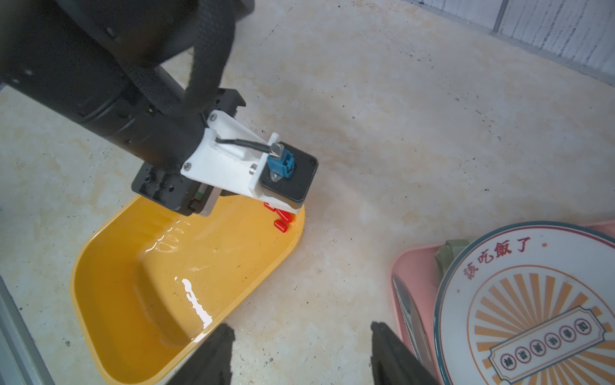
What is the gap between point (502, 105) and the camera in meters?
0.283

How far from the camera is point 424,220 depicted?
0.837 feet

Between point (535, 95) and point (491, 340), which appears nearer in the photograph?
point (491, 340)

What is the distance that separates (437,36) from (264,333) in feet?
1.493

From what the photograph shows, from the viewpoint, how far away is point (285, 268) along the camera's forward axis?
0.263 metres

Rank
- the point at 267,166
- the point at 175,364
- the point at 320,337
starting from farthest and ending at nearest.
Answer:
the point at 320,337
the point at 175,364
the point at 267,166

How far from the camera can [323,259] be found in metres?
0.260

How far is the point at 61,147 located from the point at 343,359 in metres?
0.538

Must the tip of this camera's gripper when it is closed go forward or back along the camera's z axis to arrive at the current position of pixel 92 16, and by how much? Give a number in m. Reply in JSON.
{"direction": "back", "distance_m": 0.019}

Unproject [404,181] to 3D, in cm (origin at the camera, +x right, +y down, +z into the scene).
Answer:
(12.7, -2.6, 27.1)

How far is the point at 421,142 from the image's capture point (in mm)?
282

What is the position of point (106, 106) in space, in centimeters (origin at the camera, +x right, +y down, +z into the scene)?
(-9.6, -4.5, 10.5)

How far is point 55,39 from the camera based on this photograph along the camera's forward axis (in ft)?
0.271

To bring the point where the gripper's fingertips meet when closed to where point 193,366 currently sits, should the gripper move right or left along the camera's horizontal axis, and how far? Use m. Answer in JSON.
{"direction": "left", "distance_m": 0.035}

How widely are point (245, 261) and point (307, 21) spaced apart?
379 millimetres

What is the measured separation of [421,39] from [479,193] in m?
0.234

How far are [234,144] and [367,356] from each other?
0.234m

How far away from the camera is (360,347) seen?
230mm

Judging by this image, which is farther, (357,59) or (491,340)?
(357,59)

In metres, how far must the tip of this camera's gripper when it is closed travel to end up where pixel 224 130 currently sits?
0.129

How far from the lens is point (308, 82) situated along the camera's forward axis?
33.3 cm

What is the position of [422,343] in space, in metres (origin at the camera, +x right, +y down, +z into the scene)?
(0.120, 0.130, 0.216)

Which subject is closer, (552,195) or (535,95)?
(552,195)

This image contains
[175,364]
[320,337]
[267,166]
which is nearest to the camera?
[267,166]

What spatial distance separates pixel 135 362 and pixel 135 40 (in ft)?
0.871

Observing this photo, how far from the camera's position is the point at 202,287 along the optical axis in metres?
0.270

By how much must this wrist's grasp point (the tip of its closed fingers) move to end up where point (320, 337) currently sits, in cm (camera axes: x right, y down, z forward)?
(1.8, 8.6, 14.3)
